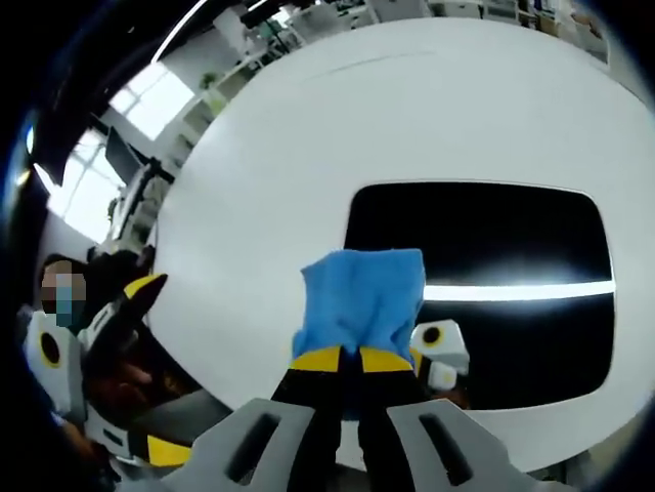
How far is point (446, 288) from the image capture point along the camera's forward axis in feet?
0.410

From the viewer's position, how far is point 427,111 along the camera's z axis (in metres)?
0.196

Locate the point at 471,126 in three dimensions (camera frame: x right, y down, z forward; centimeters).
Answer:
(13.8, -12.8, 16.5)

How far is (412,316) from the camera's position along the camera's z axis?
0.353 ft

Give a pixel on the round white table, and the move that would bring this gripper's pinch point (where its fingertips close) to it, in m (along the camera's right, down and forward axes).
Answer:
(307, 154), offset (-0.049, -0.172, 0.117)

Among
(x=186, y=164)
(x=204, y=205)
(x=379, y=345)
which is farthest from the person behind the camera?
(x=186, y=164)

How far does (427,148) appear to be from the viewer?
17.7 centimetres

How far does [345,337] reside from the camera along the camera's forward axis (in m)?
0.104

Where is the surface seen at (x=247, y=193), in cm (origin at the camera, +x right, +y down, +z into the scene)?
(-12.4, -7.7, 26.8)

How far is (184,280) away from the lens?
266 millimetres

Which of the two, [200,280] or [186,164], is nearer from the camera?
[200,280]

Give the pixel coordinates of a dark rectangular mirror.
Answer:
[491,277]

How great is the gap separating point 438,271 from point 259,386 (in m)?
0.174

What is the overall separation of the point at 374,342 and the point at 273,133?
34.3cm

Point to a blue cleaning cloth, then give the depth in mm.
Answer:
[363, 297], 111 mm

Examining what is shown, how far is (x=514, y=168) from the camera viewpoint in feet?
0.434

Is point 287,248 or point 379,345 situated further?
point 287,248

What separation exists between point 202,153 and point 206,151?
2.9 cm

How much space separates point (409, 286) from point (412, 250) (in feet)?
0.071

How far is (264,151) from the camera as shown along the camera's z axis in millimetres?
298
